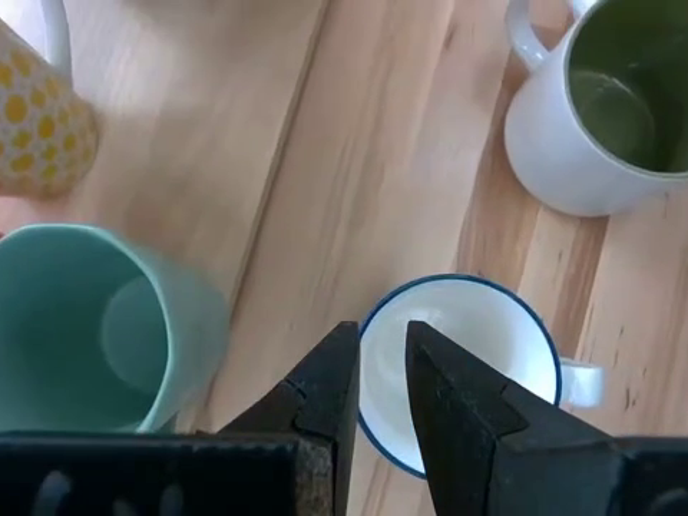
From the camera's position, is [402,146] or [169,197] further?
[402,146]

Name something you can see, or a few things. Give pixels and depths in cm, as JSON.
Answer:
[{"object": "teal mug", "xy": [62, 333], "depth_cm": 21.2}]

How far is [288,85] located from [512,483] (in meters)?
0.25

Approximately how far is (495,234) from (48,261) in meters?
0.24

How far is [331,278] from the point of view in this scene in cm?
29.6

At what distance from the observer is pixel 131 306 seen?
244mm

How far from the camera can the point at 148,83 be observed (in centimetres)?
26.6

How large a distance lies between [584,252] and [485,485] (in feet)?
0.87

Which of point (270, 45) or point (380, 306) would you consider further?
point (270, 45)

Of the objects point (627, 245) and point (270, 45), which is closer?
point (270, 45)

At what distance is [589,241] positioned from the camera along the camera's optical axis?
0.29 meters

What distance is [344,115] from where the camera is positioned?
0.31m

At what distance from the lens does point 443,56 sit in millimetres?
308

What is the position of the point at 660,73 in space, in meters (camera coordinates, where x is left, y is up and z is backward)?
(-0.183, 0.106, -0.266)

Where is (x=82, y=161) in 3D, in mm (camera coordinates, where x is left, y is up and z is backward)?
(141, 52, -249)

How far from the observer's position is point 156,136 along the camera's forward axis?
0.26 meters

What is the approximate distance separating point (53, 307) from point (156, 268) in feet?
0.25

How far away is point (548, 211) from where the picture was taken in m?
0.29
